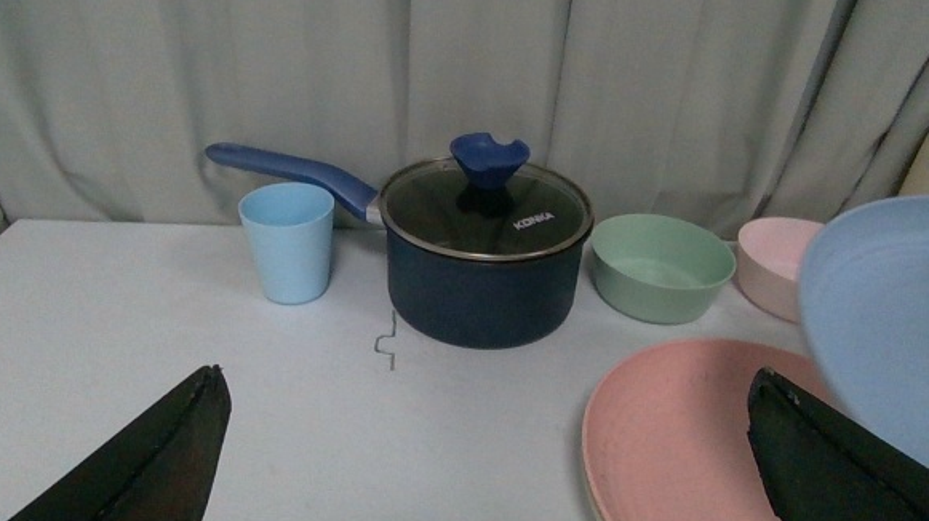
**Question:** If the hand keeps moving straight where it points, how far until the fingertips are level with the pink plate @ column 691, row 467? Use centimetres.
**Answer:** 19.4 cm.

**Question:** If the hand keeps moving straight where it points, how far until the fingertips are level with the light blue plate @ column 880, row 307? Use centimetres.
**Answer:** 19.7 cm.

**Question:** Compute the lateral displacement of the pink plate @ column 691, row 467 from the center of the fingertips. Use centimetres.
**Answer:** 16.3 cm right.

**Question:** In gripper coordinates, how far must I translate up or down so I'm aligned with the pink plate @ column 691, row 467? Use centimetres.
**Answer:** 25.3 cm down.

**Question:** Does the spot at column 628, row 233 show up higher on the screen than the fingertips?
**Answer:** Yes.

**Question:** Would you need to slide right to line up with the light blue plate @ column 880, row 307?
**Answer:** Yes.

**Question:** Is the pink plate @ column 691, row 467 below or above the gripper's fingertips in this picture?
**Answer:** Below.

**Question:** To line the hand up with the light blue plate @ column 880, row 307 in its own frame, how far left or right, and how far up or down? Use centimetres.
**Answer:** 24.0 cm right and 13.2 cm down.

